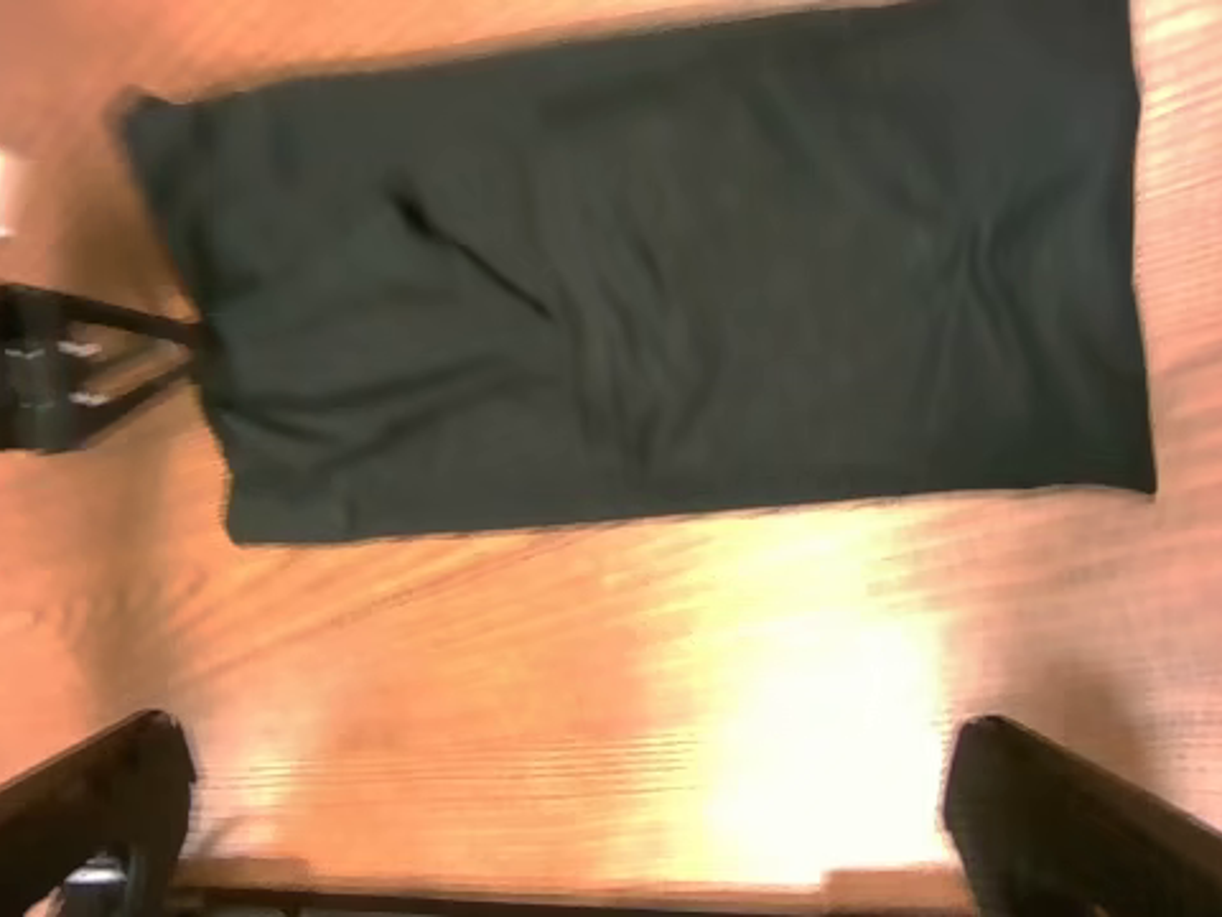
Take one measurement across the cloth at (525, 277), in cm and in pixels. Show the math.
Actual size ≈ 42.0 cm
Edge pixels: (194, 298), (1132, 239)
Apparent size = √((1132 − 194)² + (298 − 239)²) = 940 px
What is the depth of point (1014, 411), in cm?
28.5
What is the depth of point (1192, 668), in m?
0.277
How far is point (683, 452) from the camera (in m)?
0.341
